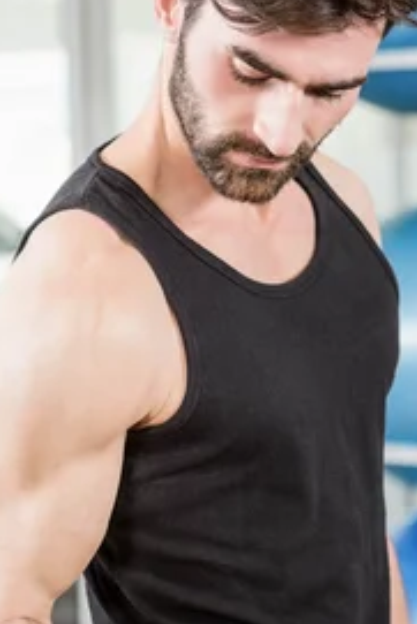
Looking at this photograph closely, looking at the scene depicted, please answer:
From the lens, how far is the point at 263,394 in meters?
1.29

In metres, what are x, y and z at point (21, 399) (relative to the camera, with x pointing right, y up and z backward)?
(-0.11, -0.05, -1.24)

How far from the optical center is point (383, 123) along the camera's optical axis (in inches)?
141

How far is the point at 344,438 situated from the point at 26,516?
225mm

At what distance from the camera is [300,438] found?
1.31 metres

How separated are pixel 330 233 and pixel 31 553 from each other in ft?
1.05

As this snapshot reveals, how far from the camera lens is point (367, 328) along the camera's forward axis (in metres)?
1.39

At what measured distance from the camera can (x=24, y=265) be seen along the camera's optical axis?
4.19 ft

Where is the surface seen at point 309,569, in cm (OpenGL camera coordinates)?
(7, -17, -133)

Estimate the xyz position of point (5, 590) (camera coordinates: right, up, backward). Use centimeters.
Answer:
(-12, -17, -125)

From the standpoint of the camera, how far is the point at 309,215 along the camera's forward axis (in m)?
1.43

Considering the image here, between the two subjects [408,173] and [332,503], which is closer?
[332,503]

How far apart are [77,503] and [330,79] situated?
298mm

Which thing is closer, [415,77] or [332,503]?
[332,503]

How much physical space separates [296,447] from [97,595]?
17 cm

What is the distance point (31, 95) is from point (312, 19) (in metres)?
2.48

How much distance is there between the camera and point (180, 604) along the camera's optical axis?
1.32 metres

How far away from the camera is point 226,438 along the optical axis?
1.29m

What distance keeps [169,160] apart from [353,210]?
0.20 metres

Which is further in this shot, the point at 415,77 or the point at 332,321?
the point at 415,77

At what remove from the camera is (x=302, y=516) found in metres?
1.32

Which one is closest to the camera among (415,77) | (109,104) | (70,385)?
(70,385)

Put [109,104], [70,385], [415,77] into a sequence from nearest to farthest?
1. [70,385]
2. [415,77]
3. [109,104]
